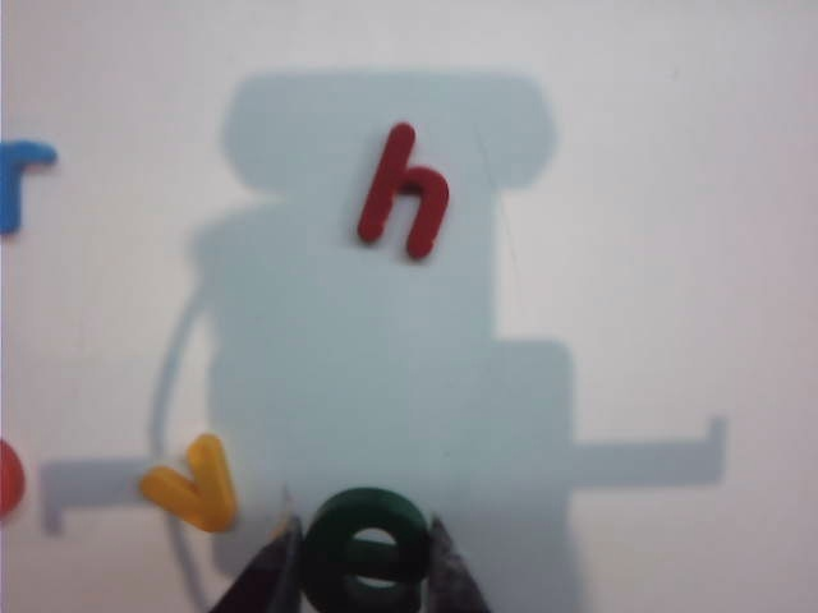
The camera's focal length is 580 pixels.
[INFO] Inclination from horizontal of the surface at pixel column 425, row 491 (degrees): 0
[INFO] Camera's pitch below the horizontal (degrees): 84
